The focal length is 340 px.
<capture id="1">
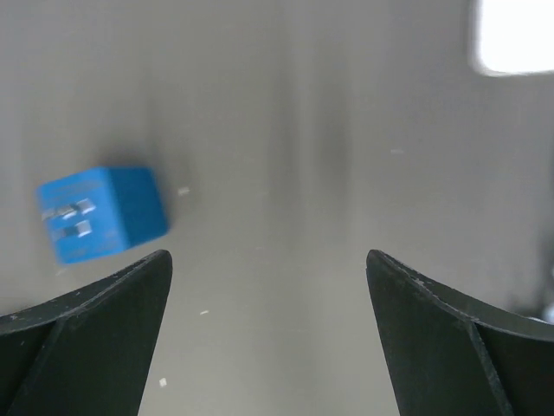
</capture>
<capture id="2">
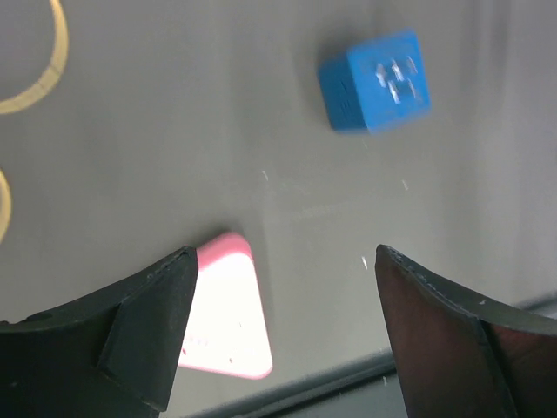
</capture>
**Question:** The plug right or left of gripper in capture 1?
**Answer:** left

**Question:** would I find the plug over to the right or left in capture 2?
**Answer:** right

